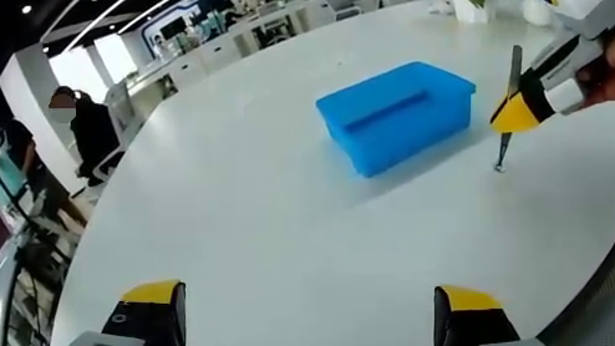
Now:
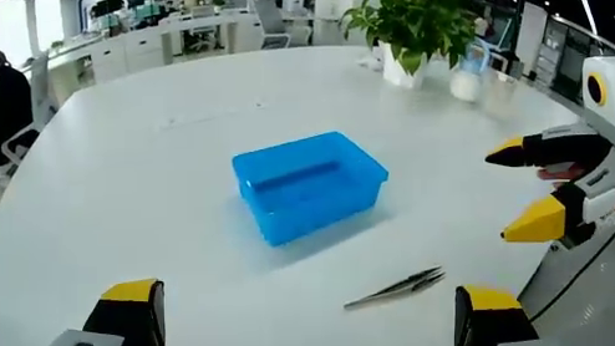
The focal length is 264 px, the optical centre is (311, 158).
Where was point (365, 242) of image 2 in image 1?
[466, 161]
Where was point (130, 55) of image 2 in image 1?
[208, 63]
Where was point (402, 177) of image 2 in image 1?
[494, 97]
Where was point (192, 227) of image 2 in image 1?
[284, 175]
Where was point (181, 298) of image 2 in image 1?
[272, 243]
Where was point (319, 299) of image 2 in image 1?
[421, 224]
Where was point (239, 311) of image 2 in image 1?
[333, 248]
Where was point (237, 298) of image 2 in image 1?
[331, 234]
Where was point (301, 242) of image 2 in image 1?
[398, 169]
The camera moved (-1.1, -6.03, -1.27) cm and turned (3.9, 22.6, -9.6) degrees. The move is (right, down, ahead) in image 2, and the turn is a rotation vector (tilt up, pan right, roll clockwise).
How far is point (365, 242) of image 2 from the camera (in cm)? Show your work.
Same point in image 1: (466, 161)
Lens distortion: too large to triangulate
Depth ≈ 30.1 cm
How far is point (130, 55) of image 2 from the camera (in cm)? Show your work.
Same point in image 1: (208, 63)
Lens distortion: too large to triangulate
Depth ≈ 187.6 cm
